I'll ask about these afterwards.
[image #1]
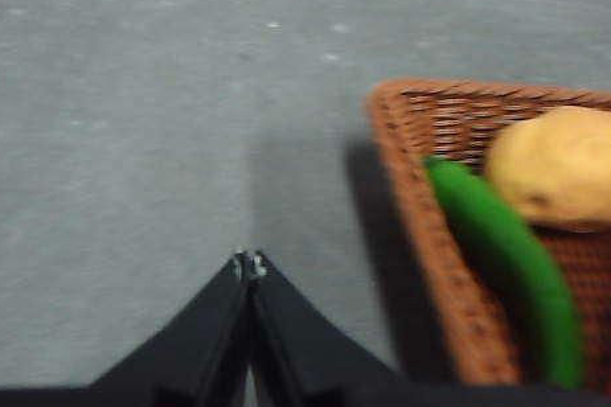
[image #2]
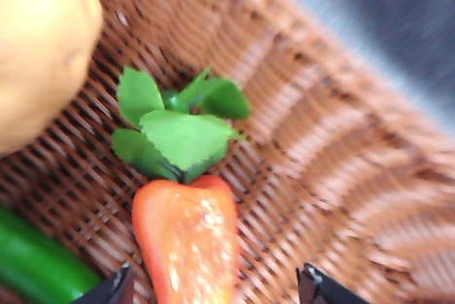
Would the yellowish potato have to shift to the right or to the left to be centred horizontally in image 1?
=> Left.
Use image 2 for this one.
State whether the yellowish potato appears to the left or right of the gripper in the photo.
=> Left.
